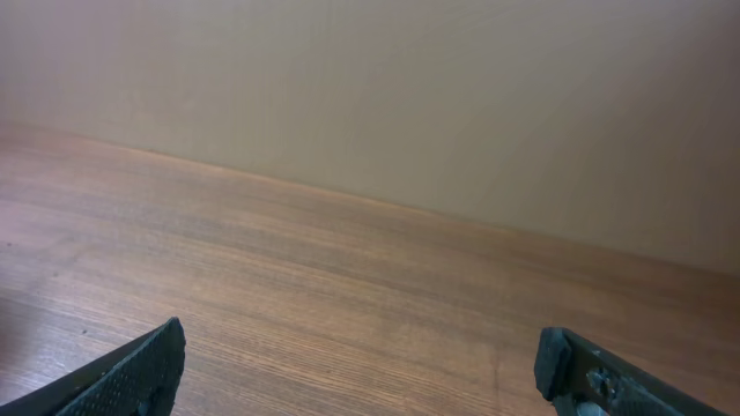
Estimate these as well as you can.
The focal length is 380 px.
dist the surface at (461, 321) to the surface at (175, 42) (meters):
0.617
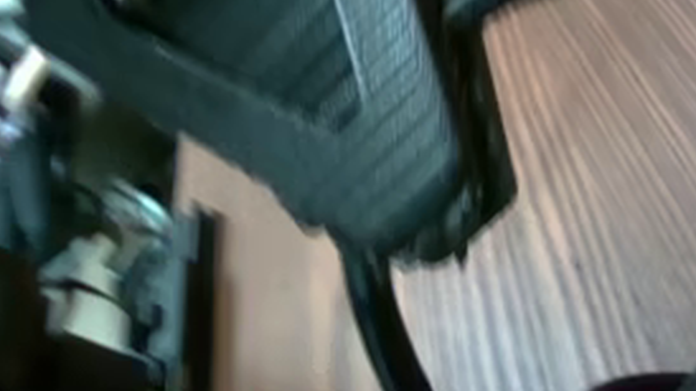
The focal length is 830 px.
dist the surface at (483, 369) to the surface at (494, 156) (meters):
0.210
